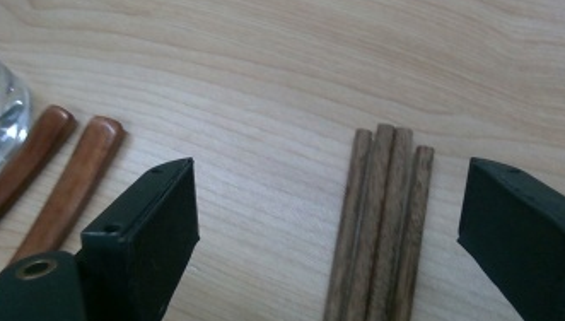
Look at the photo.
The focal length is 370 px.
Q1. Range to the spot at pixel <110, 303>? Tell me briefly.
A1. The camera is 0.066 m from the spot at pixel <110, 303>.

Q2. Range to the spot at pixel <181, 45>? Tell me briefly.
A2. The camera is 0.182 m from the spot at pixel <181, 45>.

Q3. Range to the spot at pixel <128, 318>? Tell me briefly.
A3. The camera is 0.067 m from the spot at pixel <128, 318>.

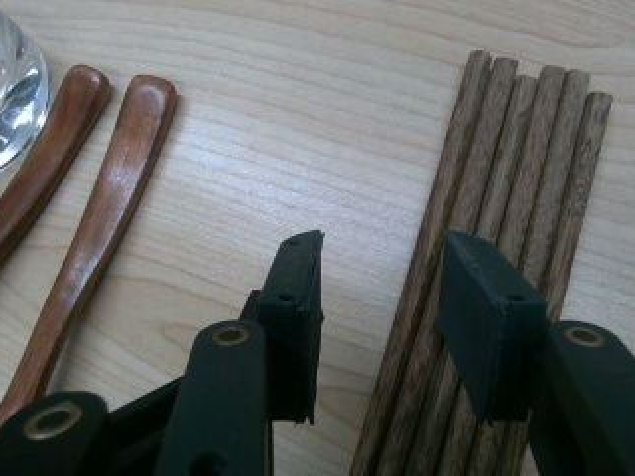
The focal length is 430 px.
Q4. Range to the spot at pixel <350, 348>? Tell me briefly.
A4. The camera is 0.123 m from the spot at pixel <350, 348>.

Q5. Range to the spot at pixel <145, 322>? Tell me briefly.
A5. The camera is 0.133 m from the spot at pixel <145, 322>.

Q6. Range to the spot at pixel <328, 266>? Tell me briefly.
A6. The camera is 0.129 m from the spot at pixel <328, 266>.

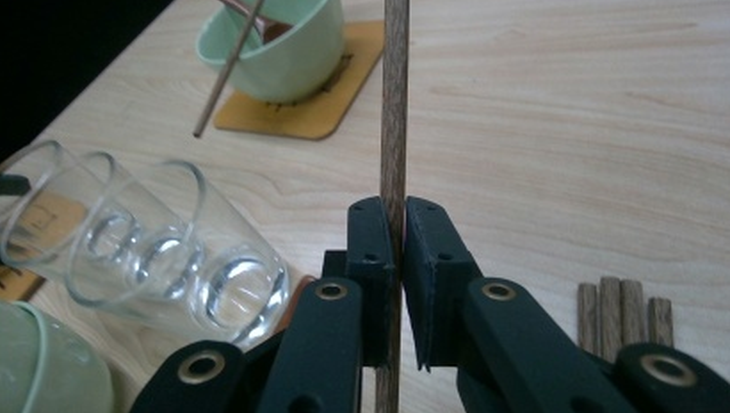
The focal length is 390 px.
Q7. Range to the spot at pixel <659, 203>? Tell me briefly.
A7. The camera is 0.175 m from the spot at pixel <659, 203>.

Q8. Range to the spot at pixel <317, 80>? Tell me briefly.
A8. The camera is 0.293 m from the spot at pixel <317, 80>.

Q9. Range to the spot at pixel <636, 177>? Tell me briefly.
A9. The camera is 0.186 m from the spot at pixel <636, 177>.

